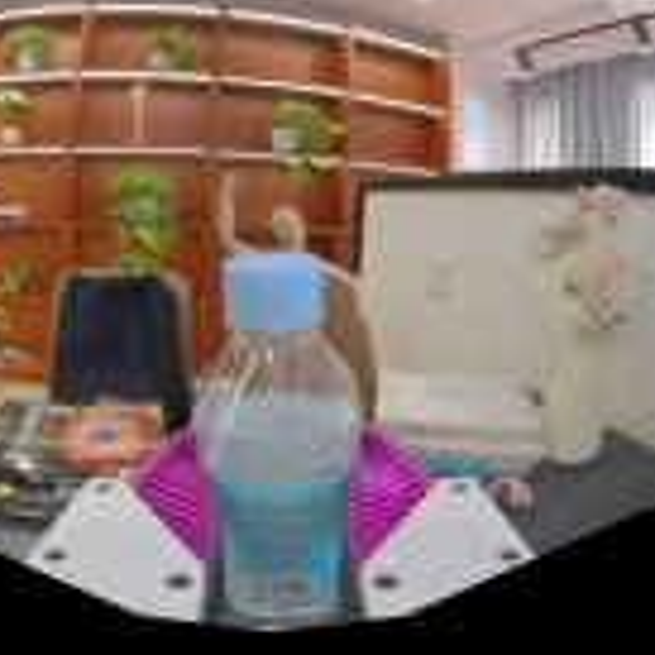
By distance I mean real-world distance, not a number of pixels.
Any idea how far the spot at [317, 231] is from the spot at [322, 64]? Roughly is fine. Roughly 106 centimeters.
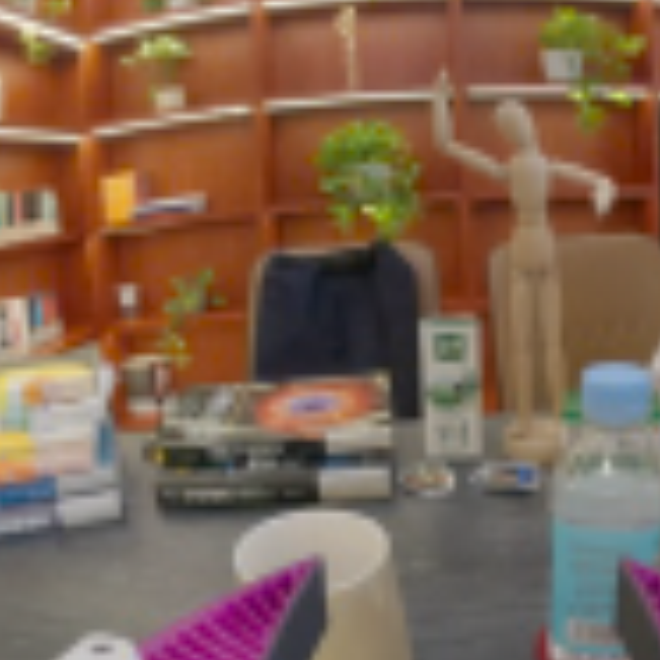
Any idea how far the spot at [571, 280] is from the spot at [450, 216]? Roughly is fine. Roughly 132 centimeters.
